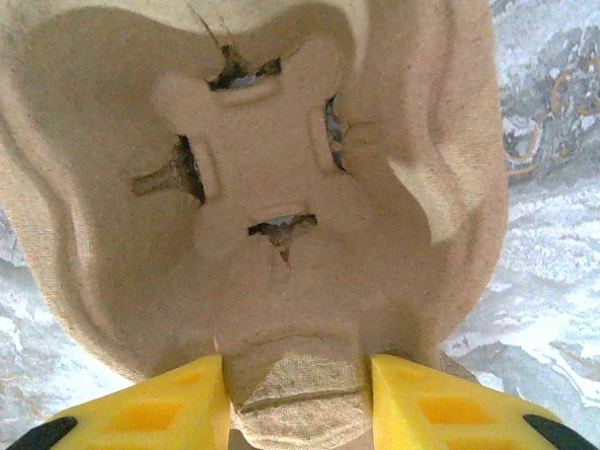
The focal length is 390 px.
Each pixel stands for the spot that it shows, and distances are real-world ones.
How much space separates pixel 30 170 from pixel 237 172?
0.175 feet

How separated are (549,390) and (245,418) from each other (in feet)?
0.455

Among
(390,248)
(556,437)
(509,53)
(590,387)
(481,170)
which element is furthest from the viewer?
(590,387)

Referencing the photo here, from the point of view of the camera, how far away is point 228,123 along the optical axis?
0.112 m

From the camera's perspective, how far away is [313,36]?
3.82 inches

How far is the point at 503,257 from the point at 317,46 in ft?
0.337

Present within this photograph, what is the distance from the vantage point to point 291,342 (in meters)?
0.086

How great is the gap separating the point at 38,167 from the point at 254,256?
0.057m

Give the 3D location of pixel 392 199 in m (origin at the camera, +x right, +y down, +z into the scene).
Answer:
(0.023, -0.006, 0.097)

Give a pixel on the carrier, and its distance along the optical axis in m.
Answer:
[275,189], 0.118 m

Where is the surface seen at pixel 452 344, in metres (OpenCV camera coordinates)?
(0.061, 0.048, 0.154)

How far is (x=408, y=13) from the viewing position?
7.3 centimetres

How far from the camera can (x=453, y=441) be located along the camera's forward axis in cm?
5.7

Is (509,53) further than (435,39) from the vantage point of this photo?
Yes

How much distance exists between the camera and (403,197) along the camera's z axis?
0.090m

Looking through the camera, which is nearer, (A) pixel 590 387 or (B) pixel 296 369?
(B) pixel 296 369

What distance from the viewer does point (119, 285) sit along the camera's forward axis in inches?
3.57

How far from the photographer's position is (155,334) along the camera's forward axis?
0.305ft
